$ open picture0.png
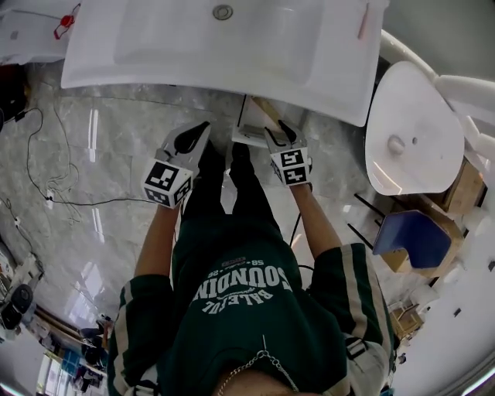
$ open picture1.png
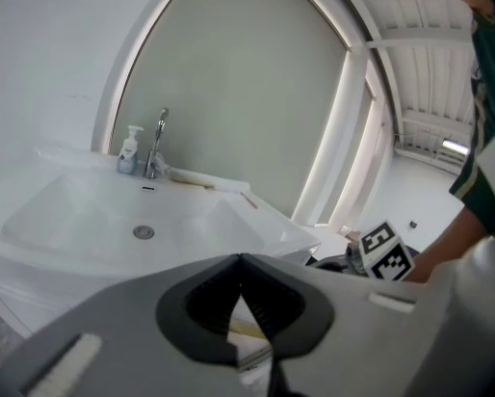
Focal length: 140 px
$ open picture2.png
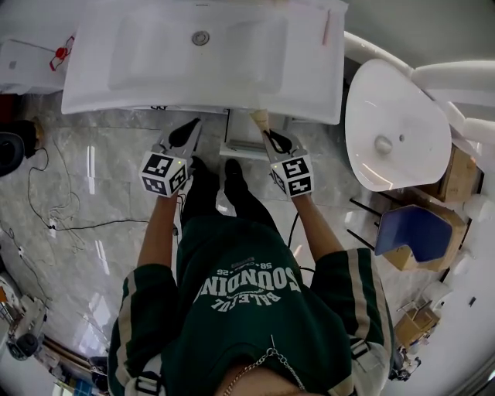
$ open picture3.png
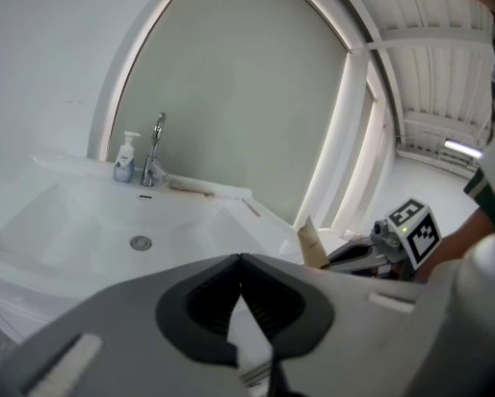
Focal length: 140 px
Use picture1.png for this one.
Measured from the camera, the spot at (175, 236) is 462 mm away.
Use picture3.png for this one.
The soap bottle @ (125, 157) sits 364 mm from the camera.
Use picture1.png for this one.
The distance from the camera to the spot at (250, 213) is 580 mm.
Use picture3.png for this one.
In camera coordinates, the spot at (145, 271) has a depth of 322 mm.
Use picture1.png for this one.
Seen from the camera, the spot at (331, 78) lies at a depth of 1038 mm.
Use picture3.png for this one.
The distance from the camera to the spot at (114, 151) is 495 mm.
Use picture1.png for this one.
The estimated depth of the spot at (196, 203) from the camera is 571 mm.
